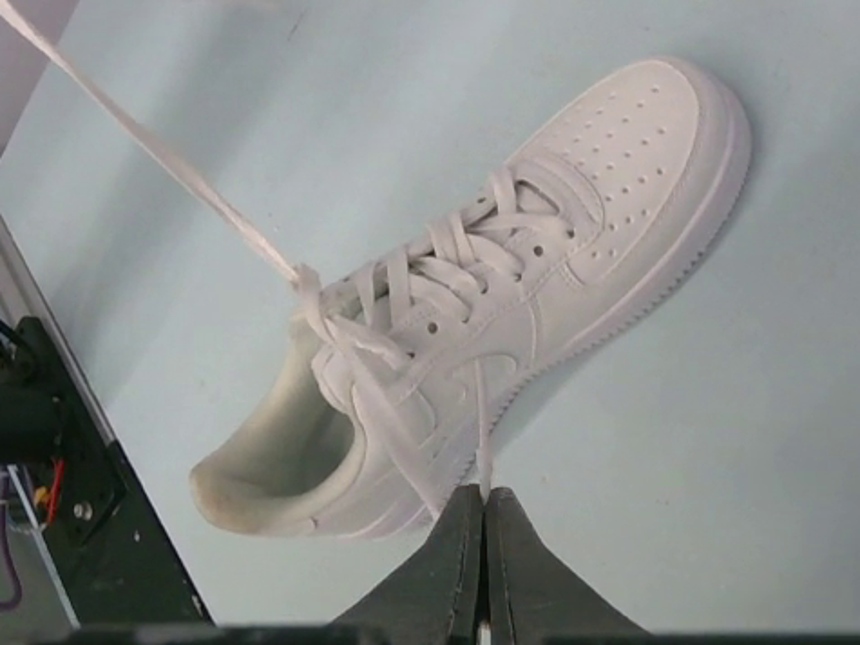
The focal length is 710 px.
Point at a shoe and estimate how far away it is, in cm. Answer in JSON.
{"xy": [605, 209], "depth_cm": 27.4}
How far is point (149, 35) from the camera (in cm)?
53.3
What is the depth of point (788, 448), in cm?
29.4
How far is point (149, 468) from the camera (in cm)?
50.9
